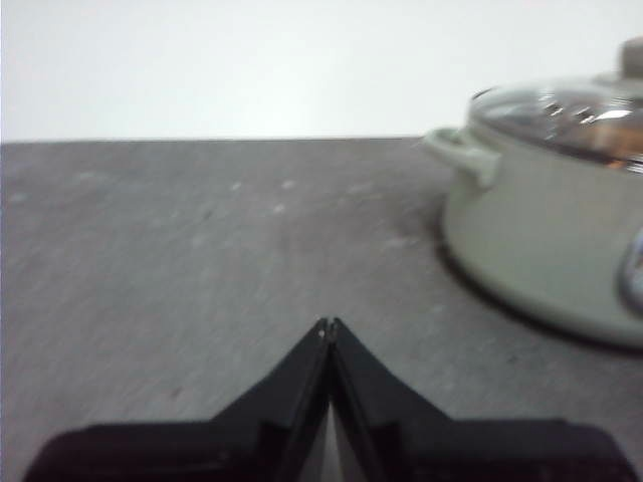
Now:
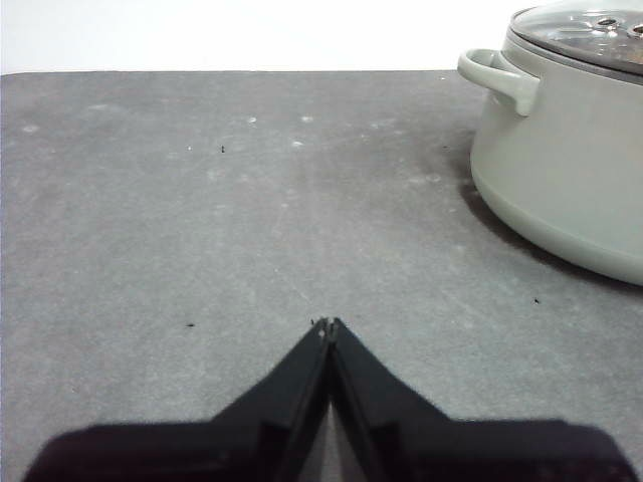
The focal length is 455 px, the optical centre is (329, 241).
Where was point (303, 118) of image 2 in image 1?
[285, 184]
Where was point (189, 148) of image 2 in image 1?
[174, 214]
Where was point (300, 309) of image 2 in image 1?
hidden
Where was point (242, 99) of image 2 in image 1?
[226, 167]
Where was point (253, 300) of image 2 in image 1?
[238, 366]
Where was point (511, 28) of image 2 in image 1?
[470, 109]
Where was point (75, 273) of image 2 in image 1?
[60, 343]
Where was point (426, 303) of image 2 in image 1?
[407, 365]
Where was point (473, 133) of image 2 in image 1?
[445, 197]
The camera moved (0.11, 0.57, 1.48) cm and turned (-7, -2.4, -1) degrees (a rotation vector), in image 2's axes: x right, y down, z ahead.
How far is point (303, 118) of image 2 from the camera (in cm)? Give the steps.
Match in image 1: (285, 184)
Lens distortion: small
With the camera's turn undone = (285, 184) rotated by (7, 2.4, 1) degrees = (305, 126)
Shift in y = 126 − 118 = 8 px, too small to triangulate
Depth by eye ≈ 54.8 cm
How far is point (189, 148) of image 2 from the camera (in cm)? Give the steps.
Match in image 1: (174, 214)
Lens distortion: small
With the camera's turn undone = (174, 214) rotated by (7, 2.4, 1) degrees = (194, 156)
Shift in y = 156 − 148 = 8 px, too small to triangulate
Depth by eye ≈ 47.0 cm
